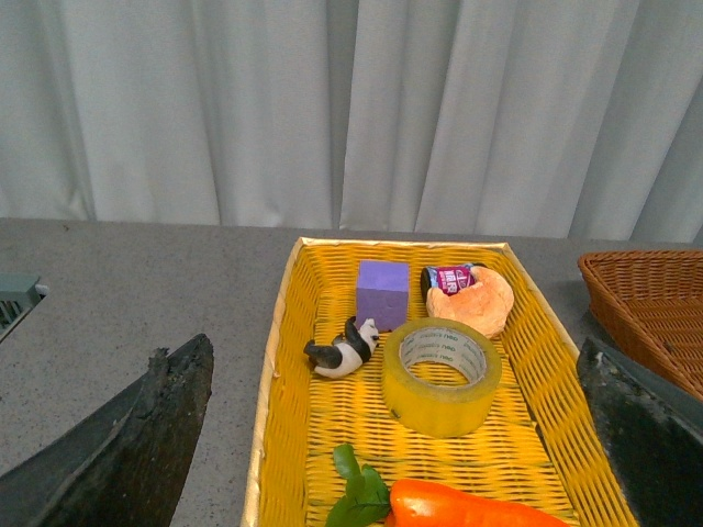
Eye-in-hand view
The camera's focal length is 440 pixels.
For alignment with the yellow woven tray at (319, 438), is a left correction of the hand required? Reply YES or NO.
YES
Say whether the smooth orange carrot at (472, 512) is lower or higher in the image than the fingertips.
lower
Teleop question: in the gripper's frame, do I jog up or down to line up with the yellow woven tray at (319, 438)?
down
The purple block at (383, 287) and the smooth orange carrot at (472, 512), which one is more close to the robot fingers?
the smooth orange carrot
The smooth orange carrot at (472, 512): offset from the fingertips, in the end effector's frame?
3.0 inches right, 9.3 inches down, 4.0 inches forward
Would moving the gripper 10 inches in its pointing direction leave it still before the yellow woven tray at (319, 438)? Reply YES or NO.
NO
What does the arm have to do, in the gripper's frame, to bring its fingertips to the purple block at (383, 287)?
1.0 inches right, 7.3 inches down, 12.8 inches forward
